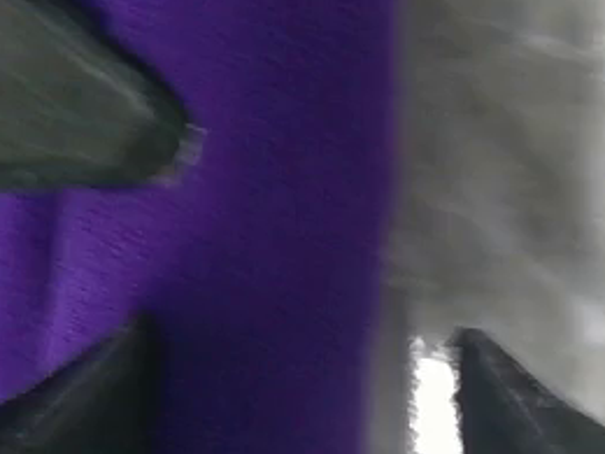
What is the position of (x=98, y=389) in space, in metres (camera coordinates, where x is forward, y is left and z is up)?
(0.118, 0.026, -0.021)

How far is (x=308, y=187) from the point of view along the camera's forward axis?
14.1 centimetres

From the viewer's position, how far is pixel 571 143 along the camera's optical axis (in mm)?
164

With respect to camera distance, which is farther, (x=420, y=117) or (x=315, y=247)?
(x=420, y=117)

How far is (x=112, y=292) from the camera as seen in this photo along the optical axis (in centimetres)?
14.2

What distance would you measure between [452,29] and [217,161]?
55 millimetres

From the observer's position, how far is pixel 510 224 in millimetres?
171

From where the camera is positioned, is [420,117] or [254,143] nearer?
[254,143]

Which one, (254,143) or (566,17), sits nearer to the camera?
(254,143)

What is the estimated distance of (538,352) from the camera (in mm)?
175

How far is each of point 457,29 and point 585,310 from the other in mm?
58

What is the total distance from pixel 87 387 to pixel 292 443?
39mm

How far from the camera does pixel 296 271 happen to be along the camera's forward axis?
141mm

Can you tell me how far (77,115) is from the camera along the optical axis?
136mm

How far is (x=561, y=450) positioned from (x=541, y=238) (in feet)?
0.272

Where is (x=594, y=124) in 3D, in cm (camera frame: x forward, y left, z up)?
(16.2, -5.3, 1.8)

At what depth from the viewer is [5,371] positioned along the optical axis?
0.649 ft

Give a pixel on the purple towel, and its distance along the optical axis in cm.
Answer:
[226, 22], 13.8 cm
